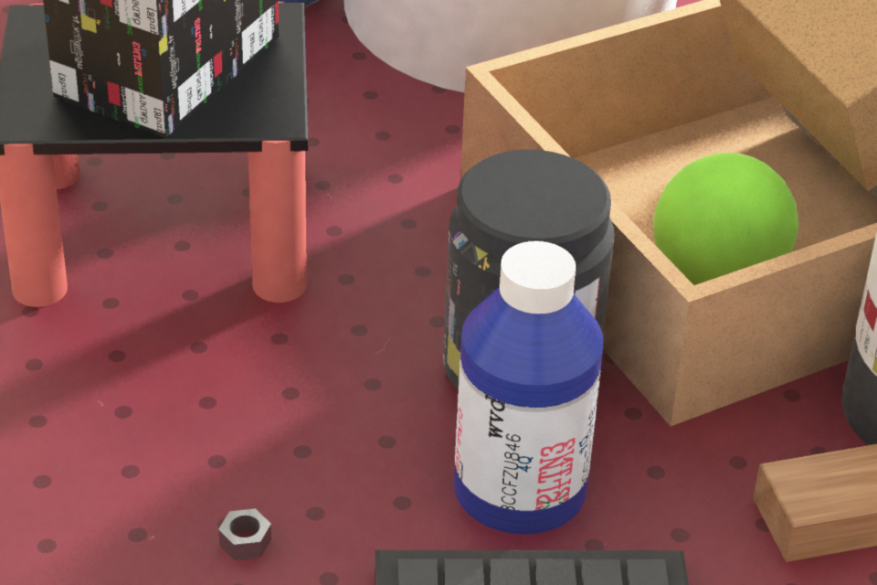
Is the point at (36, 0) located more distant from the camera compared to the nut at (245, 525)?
Yes.

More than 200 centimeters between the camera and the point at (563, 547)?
No.

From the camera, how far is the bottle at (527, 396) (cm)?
83.5

